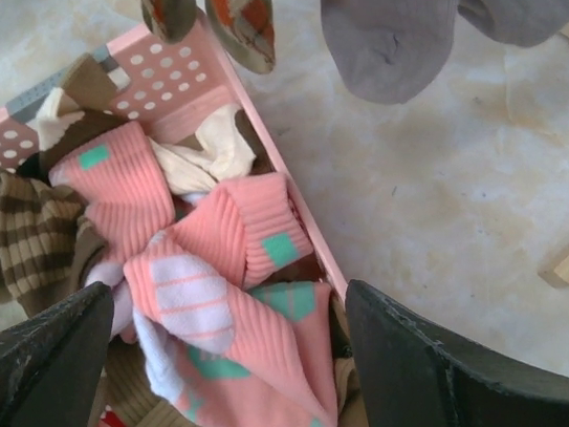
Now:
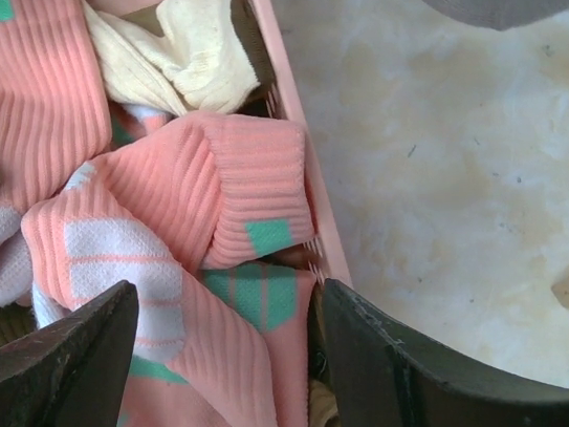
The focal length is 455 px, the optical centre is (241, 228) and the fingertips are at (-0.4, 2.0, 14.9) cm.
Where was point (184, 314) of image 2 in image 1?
[230, 308]
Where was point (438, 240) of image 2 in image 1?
[432, 253]
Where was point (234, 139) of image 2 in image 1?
[244, 189]
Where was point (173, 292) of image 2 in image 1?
[221, 294]
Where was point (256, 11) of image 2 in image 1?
[248, 115]
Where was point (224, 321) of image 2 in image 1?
[259, 310]
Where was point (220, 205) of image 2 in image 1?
[245, 235]
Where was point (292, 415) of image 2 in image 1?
[320, 377]
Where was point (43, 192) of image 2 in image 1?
[135, 251]
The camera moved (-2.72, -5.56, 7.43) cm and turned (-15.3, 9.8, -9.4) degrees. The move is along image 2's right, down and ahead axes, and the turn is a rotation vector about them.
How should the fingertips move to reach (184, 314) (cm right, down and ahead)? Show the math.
Same point in image 1: (230, 308)
Lens distortion: small
With the camera's turn undone = (230, 308) rotated by (15.3, -9.8, 9.4) degrees = (148, 177)
Disparity in y = 177 - 314 = -137 px
Pixels from centre = 177 - 228 = -51 px
Depth = (focal length · move down - pixels from centre · move ahead) / disparity = (455 · (-5.56) - (-51) · 7.43) / (-137) = (-2529.8 - (-378.93)) / (-137) = -2150.87 / (-137) = 15.7 cm
Right of the camera = (x - centre x) · depth / focal length = (184 - 241) · 15.7 / 455 = -2.0 cm
Down from the camera = (y - centre y) · depth / focal length = (314 - 228) · 15.7 / 455 = 3.0 cm
Offset = (right, down, depth) - fingertips = (-2.0, 3.0, 15.7) - (-0.4, 2.0, 14.9) = (-1.6, 1.0, 0.8) cm
Would closing now pinch that exact spot? maybe
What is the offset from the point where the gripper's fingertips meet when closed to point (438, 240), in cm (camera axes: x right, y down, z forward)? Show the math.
Same point in image 1: (432, 253)
Lens distortion: small
With the camera's turn undone = (432, 253) rotated by (15.3, -9.8, 9.4) degrees = (351, 156)
Disparity in x = 351 - 438 = -87 px
Pixels from centre = 351 - 241 = 110 px
Depth = (focal length · move right - pixels from centre · move ahead) / disparity = (455 · (-2.72) - 110 · 7.43) / (-87) = (-1237.6 - 817.3) / (-87) = -2054.9 / (-87) = 23.6 cm
Right of the camera = (x - centre x) · depth / focal length = (438 - 241) · 23.6 / 455 = 10.2 cm
Down from the camera = (y - centre y) · depth / focal length = (240 - 228) · 23.6 / 455 = 0.6 cm
Offset = (right, down, depth) - fingertips = (10.2, 0.6, 23.6) - (-0.4, 2.0, 14.9) = (10.6, -1.4, 8.7) cm
Would closing now pinch that exact spot? no
